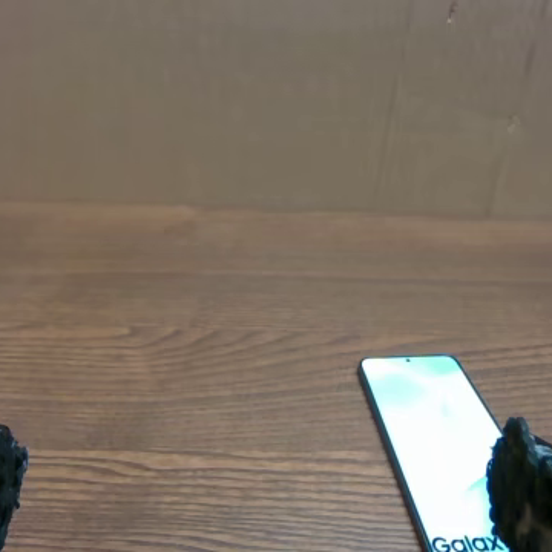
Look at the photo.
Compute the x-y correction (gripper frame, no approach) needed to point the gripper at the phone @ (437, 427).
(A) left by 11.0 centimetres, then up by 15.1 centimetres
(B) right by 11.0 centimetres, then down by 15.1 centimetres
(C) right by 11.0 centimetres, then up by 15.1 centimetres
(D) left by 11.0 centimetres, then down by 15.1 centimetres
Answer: B
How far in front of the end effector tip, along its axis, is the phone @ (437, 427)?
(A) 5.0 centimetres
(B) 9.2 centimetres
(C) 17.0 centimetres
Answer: C
